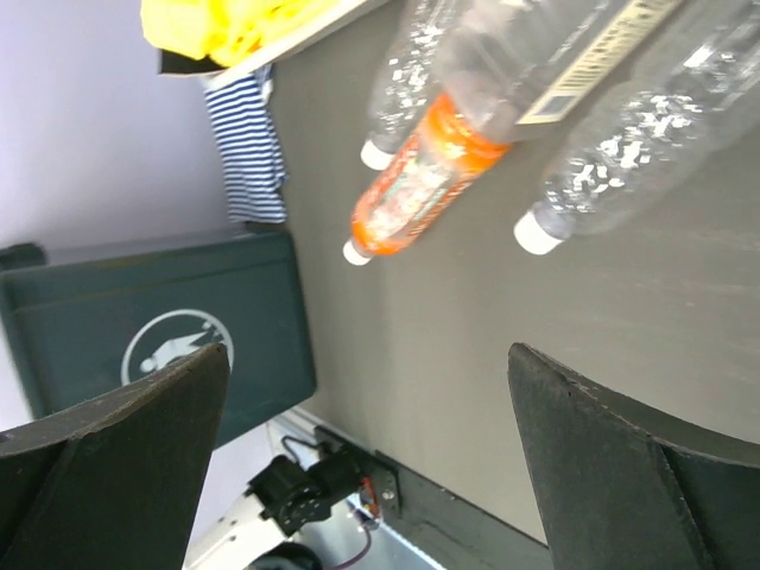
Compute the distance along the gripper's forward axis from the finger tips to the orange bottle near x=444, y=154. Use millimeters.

Around 213 mm forward.

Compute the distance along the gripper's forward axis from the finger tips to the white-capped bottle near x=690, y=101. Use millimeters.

Around 135 mm forward.

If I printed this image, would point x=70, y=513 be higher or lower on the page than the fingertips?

In the image, point x=70, y=513 appears lower than the fingertips.

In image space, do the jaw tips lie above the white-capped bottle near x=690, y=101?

No.

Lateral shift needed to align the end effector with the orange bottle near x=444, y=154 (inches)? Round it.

Close to 2 in to the right.

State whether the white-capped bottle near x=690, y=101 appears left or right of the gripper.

Easy: right.

